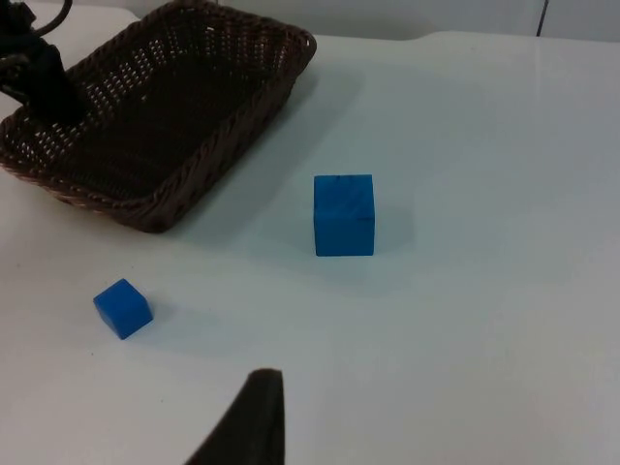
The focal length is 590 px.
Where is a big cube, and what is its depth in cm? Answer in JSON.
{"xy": [343, 215], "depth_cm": 46.8}
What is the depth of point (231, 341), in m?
0.46
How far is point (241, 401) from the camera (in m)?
0.10
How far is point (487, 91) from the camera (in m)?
0.65
